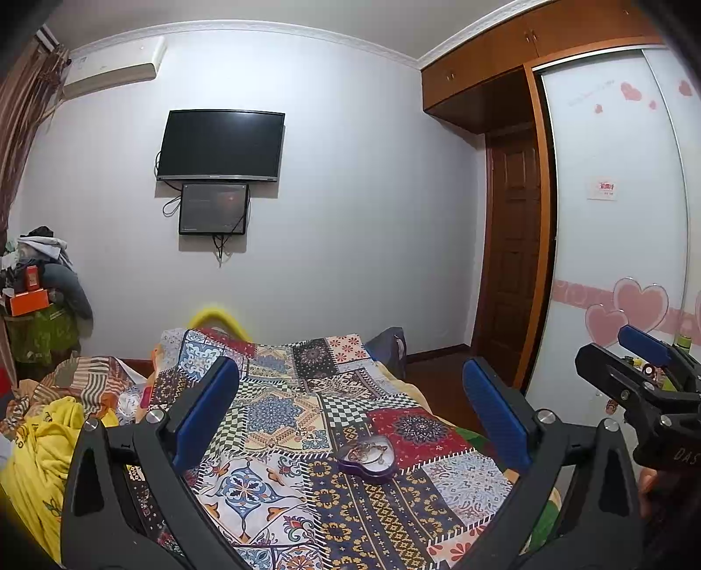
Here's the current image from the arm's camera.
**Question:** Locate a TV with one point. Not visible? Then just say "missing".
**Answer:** (222, 146)

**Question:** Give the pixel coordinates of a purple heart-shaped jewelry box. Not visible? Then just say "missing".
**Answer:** (368, 456)

